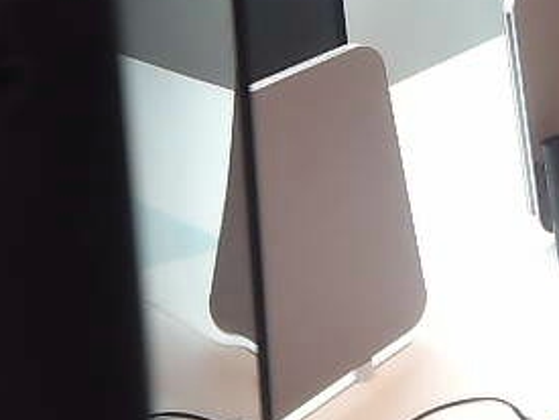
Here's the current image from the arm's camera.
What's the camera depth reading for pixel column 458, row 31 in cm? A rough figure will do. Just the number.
305

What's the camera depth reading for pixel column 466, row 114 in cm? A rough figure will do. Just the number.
168

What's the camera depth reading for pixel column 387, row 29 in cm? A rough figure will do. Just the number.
329

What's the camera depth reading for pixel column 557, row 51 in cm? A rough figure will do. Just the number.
105

